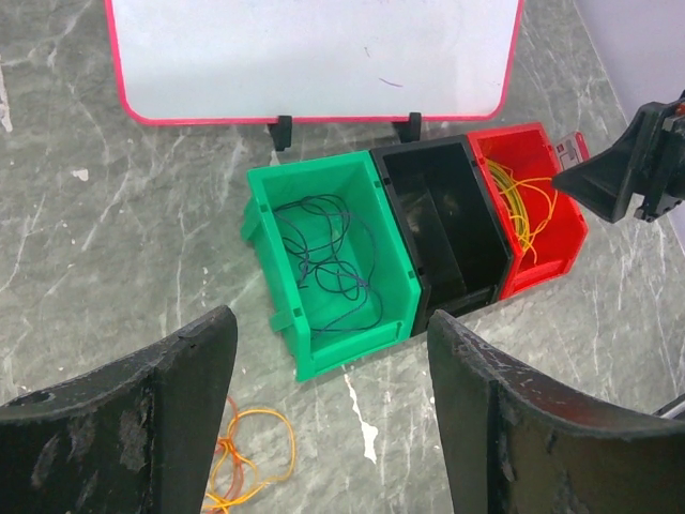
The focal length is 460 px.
<question>How far away from the viewer does point [188, 287] sit?</question>
<answer>41.7 centimetres.</answer>
<question>What distance is point [619, 103] from the camera at?</question>
<answer>74.5 centimetres.</answer>
<question>the camera and point [264, 467] less than 84 centimetres apart? (yes/no)</question>
<answer>Yes.</answer>
<question>What is the true 3D distance from point [522, 395] to point [619, 103]?</question>
<answer>83.6 centimetres.</answer>
<question>Does the gap between the lens and point [386, 382] exceed 60 centimetres? (yes/no)</question>
<answer>No.</answer>
<question>What's the distance between point [47, 343] and point [188, 287]?</question>
<answer>11.6 centimetres.</answer>
<question>What's the distance between point [264, 467] and point [221, 267]?</question>
<answer>18.2 centimetres.</answer>
<question>Order point [47, 343] and point [522, 395] by distance to the camera: which is closest?</question>
<answer>Point [522, 395].</answer>
